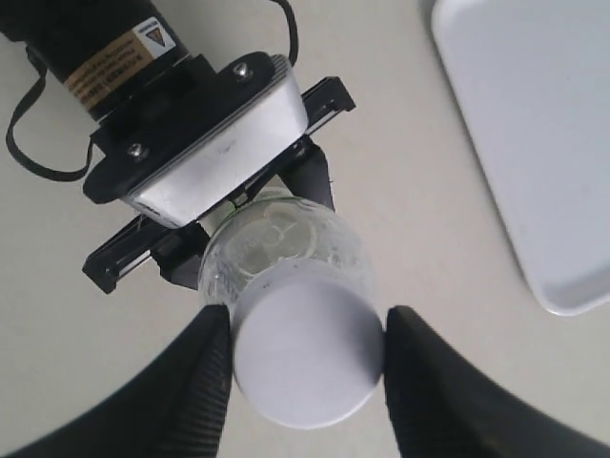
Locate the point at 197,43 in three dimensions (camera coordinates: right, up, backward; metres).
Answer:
(-0.070, 0.109, -0.312)

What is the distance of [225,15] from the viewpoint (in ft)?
1.031

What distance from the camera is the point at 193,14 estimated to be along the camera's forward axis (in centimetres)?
31.1

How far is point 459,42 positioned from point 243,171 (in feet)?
0.779

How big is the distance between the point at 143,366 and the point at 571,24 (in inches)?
15.20

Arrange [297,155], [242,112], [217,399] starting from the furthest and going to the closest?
[297,155] → [242,112] → [217,399]

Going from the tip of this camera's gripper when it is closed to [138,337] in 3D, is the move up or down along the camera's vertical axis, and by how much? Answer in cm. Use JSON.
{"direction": "down", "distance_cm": 5.2}

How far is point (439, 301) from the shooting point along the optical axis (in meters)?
0.342

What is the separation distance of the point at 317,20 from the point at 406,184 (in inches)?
5.06

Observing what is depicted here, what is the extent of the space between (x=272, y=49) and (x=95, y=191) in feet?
0.637

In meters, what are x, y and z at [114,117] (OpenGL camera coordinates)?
(-0.082, 0.040, -0.207)

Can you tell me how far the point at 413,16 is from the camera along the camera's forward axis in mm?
331

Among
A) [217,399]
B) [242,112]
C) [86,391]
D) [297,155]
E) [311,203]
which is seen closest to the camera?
[217,399]

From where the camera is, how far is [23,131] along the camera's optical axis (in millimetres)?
302

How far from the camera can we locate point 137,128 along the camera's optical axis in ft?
0.654

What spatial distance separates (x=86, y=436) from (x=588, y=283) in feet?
1.235

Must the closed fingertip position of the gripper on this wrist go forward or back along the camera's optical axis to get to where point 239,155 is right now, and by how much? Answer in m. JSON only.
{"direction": "forward", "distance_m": 0.042}

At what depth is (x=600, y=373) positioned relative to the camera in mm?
360

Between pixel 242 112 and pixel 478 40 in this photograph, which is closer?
pixel 242 112

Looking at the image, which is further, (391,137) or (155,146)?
(391,137)

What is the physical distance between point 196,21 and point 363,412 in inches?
11.66

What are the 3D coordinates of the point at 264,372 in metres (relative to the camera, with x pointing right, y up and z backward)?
(-0.007, -0.029, -0.085)

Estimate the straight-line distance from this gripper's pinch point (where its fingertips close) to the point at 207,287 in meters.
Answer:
0.063

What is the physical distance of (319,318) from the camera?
10.5cm

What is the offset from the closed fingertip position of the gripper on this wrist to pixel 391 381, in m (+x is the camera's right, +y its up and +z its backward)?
(0.018, -0.004, 0.016)

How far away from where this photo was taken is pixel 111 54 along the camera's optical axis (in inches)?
7.79
